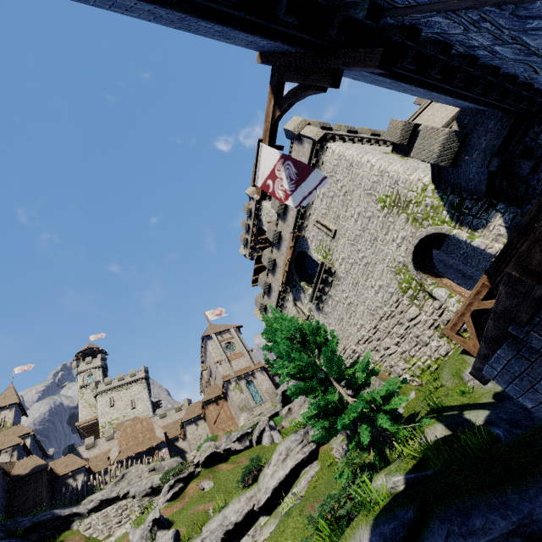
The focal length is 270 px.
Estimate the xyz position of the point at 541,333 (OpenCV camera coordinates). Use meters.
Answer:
(3.40, 0.78, 3.40)

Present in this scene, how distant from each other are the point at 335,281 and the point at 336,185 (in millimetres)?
7128

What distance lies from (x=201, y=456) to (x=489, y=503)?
25462mm

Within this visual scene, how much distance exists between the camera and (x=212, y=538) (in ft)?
43.8

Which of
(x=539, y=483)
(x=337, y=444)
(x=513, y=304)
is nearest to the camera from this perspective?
(x=513, y=304)

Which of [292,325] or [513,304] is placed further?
[292,325]

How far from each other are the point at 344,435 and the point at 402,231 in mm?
11434

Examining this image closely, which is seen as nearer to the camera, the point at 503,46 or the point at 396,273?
the point at 503,46

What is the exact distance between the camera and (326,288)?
21.7m

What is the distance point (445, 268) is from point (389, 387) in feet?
50.6

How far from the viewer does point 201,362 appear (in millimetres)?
47750

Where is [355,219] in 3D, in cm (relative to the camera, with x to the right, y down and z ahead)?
(570, -347, 1833)

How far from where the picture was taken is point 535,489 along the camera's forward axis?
3.80 meters

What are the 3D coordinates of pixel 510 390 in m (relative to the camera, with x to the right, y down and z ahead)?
(3.92, 1.97, 4.45)

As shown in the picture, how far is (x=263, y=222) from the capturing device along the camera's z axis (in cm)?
3934

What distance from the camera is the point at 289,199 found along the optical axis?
641 cm

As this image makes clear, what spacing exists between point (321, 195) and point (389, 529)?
1889cm

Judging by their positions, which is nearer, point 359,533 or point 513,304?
point 513,304

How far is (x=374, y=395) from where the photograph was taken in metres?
9.60

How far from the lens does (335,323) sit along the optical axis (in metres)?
21.7

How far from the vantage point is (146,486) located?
83.1ft

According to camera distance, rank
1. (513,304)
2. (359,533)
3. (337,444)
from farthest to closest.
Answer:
(337,444), (359,533), (513,304)

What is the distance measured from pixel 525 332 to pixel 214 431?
39635 mm
